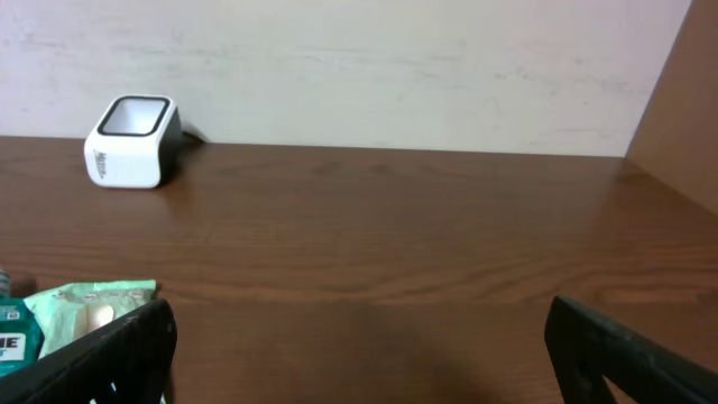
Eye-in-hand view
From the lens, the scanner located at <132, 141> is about forty-two centimetres away.
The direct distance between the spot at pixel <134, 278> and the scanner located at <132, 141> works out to eighteen centimetres.
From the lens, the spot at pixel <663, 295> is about thirty-three centimetres away.
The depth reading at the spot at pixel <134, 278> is thirty-two centimetres.
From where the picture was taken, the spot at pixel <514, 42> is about fifty-two centimetres away.
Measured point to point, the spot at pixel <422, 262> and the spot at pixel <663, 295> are twenty-two centimetres apart.
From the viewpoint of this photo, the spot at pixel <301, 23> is forty-nine centimetres away.
